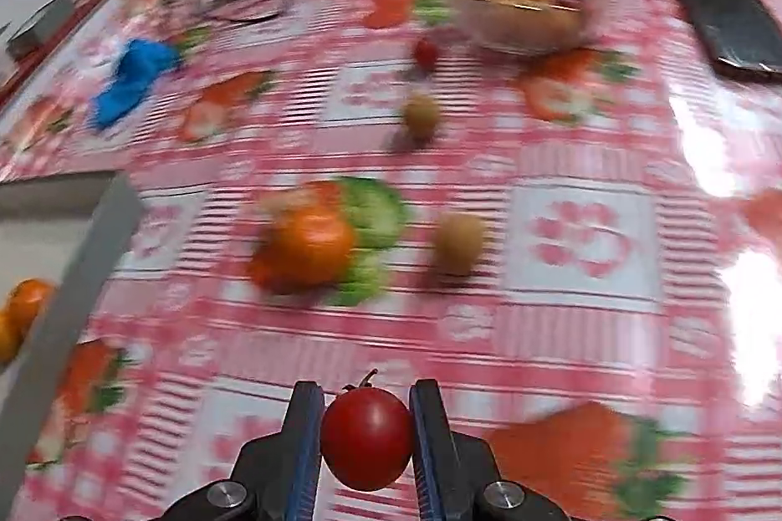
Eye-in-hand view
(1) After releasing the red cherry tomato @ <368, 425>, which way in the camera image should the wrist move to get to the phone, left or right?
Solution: Right
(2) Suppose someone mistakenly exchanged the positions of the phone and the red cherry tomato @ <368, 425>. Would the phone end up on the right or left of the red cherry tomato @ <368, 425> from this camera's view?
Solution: Left
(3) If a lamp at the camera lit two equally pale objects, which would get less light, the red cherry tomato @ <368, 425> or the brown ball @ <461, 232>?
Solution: The brown ball
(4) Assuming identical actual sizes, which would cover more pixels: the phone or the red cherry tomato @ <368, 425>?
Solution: The red cherry tomato
